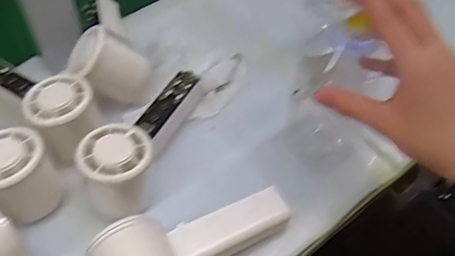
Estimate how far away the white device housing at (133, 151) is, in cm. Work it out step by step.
Opposite edges: (182, 70), (109, 218)
Real size ~ 14.3 cm
Size in the image = sqrt((182 - 109)**2 + (218 - 70)**2) = 165 px
Focal length ~ 480 px
Distance = focal length * real size / size in the image = 480 * 14.3 / 165 = 41.6 cm
